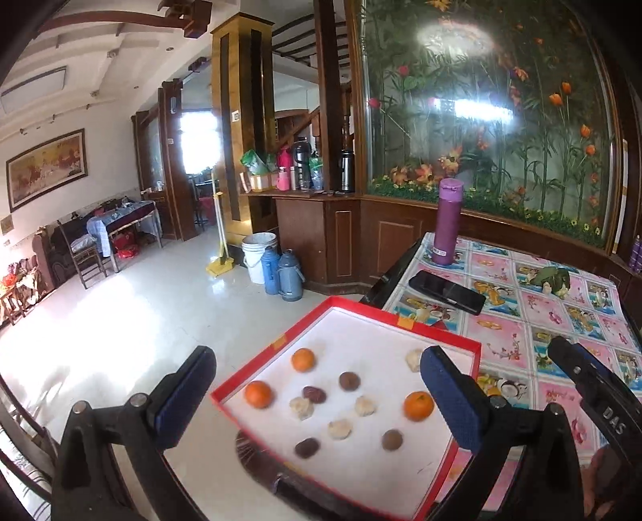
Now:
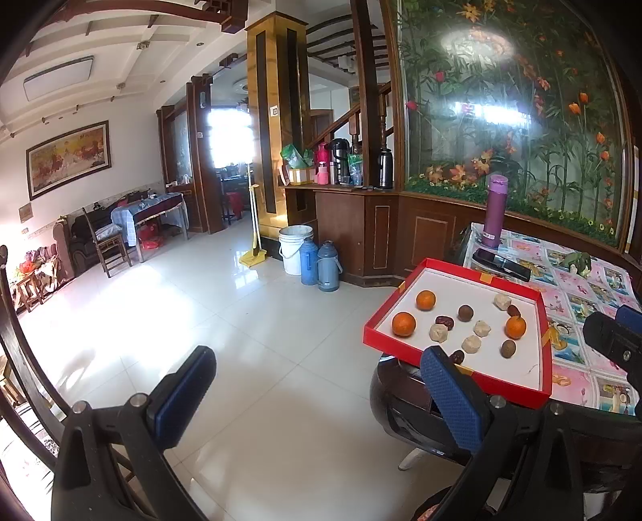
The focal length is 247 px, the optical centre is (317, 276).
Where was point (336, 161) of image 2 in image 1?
[297, 166]
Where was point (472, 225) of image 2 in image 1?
[426, 236]
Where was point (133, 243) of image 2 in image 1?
[108, 253]
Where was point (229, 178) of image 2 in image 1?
[204, 182]
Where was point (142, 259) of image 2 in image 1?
[117, 269]
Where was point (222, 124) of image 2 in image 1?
[196, 127]
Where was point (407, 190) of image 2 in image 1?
[369, 193]
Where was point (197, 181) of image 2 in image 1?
[169, 188]
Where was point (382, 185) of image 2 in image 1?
[344, 189]
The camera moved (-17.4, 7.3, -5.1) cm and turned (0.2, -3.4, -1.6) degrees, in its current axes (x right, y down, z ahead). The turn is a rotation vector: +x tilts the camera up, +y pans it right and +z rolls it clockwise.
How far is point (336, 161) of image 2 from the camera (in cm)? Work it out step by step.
Match in image 1: (297, 166)
Lens distortion: too large to triangulate
Estimated depth ≈ 184.7 cm
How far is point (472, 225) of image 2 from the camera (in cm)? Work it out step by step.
Match in image 1: (426, 236)
Lens distortion: too large to triangulate
Estimated depth ≈ 78.0 cm
